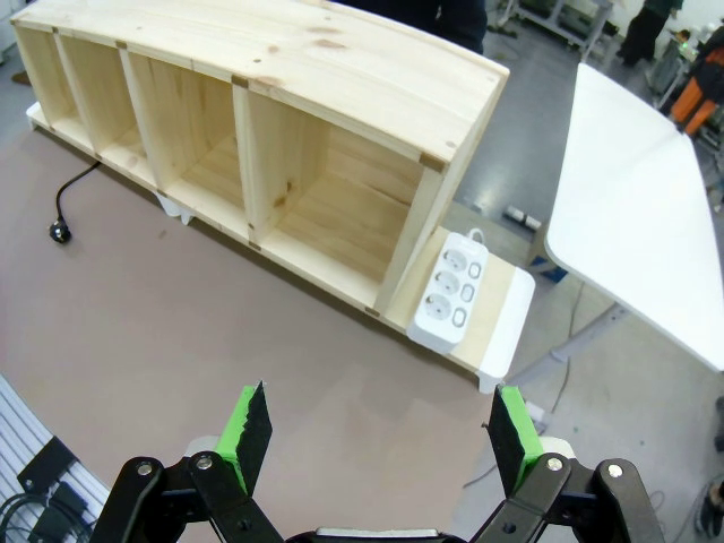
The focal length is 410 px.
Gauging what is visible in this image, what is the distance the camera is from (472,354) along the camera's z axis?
1.798 ft

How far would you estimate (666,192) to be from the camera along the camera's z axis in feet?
3.271

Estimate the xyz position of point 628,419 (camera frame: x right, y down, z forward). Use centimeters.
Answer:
(127.0, 66.1, 158.3)

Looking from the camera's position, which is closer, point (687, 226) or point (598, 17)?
point (687, 226)

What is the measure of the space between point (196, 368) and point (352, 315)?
0.787 feet

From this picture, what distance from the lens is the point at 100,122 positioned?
57.6cm

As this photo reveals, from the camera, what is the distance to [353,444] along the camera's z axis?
51.1 centimetres

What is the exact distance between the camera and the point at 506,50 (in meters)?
3.238

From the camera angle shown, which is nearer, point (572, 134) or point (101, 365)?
point (101, 365)

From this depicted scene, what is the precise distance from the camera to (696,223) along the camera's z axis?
0.953m

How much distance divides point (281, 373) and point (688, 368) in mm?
2378

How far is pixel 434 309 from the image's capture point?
0.530 meters

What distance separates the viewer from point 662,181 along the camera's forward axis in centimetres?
102.4

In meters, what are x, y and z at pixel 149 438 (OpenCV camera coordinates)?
(-0.282, 0.209, 0.465)

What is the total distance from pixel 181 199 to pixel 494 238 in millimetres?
1717

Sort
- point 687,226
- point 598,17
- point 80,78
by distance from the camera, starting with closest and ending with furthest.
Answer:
point 80,78
point 687,226
point 598,17

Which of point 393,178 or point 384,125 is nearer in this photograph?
point 384,125

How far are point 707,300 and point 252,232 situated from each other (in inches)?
42.63

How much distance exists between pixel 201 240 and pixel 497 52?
3553mm

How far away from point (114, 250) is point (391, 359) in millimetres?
482

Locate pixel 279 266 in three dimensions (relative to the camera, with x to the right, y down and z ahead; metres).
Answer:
(-0.128, -0.022, 0.628)

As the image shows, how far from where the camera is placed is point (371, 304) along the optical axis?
546 millimetres

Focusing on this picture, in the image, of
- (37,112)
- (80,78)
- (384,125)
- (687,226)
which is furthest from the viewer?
(687,226)
